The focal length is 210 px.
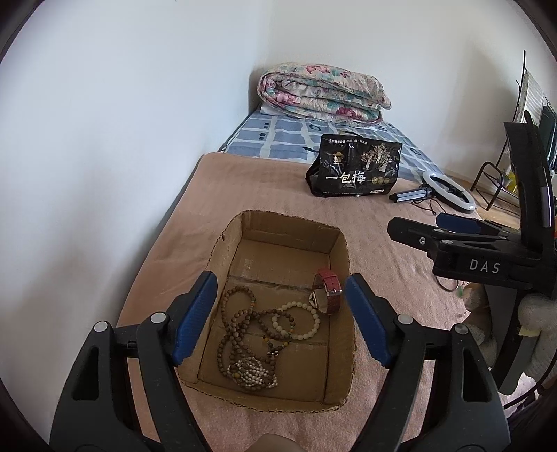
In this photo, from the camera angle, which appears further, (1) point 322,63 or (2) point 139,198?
(1) point 322,63

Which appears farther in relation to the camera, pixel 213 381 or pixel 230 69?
pixel 230 69

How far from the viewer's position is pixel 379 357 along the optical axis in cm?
6.1

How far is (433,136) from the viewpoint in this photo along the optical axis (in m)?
1.465

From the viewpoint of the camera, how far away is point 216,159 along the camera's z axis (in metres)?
0.551

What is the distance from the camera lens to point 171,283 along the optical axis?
0.932 ft

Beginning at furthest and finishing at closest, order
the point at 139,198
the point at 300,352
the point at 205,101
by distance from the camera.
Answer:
the point at 205,101 → the point at 139,198 → the point at 300,352

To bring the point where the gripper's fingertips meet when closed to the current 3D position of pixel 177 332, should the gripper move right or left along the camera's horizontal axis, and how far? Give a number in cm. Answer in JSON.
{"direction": "left", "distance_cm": 3.8}

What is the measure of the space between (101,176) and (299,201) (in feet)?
1.262

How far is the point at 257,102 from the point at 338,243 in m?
1.207

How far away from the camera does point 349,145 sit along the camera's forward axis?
44.0cm

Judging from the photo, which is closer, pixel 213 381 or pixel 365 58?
pixel 213 381

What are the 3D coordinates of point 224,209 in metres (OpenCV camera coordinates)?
(-0.109, -0.020, 0.425)

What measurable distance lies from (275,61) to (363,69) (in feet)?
2.135

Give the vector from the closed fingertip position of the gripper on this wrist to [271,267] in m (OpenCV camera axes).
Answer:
(-0.011, 0.038, 0.193)

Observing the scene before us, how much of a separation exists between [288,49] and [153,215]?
148.5 centimetres

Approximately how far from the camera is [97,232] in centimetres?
21.2

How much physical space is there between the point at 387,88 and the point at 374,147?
1.347 metres

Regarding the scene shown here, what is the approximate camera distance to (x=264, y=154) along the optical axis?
663 millimetres

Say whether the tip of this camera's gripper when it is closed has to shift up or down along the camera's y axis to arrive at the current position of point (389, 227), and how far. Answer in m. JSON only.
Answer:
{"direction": "up", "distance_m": 0.028}

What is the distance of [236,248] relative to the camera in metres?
0.339

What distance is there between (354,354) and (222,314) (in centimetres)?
17.2

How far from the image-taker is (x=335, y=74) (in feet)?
2.957

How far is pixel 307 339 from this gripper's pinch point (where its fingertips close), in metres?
0.168

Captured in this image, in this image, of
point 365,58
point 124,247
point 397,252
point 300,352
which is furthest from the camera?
point 365,58

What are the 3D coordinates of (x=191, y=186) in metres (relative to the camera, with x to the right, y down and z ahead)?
(-0.202, -0.077, 0.465)

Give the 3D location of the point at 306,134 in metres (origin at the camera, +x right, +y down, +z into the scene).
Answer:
(0.116, -0.359, 0.856)
